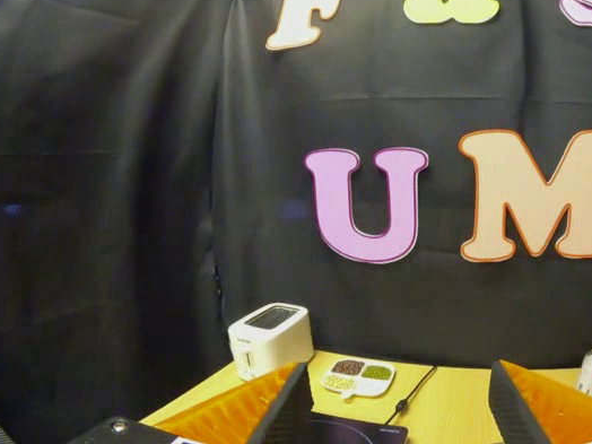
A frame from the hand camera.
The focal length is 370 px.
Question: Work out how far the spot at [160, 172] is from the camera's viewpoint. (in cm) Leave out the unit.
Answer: 94.3

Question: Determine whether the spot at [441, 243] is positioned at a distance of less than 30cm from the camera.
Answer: No.

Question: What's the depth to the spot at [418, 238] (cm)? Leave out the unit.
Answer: 73.2

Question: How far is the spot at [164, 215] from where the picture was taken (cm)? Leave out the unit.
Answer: 97.3

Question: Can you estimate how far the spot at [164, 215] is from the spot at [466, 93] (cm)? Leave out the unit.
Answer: 83.4

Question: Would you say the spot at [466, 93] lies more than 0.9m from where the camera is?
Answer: No.

